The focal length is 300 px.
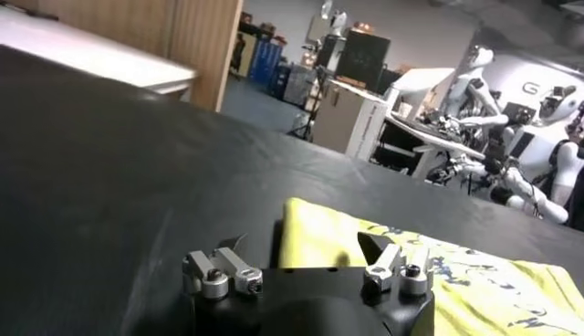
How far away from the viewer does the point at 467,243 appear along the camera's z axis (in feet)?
1.324

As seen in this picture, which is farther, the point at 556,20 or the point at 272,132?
the point at 556,20

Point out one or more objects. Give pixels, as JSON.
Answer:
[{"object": "shirt", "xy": [456, 275]}]

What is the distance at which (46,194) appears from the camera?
0.227 meters

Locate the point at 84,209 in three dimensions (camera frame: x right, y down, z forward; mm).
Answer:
(-157, 30, 225)

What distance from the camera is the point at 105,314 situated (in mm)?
155

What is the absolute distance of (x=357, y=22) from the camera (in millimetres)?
7146

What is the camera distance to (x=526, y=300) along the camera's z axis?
0.818ft

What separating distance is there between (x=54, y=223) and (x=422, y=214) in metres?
0.437

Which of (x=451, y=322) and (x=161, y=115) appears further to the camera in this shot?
(x=161, y=115)

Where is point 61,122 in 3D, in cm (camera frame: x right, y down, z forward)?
(-26.8, -5.4, 34.5)

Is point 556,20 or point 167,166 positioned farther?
point 556,20

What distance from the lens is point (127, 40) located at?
1.288 metres

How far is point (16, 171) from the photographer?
241mm

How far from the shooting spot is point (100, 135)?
346mm

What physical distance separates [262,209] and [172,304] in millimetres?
147

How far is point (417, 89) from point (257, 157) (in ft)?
7.838

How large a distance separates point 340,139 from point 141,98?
959 millimetres
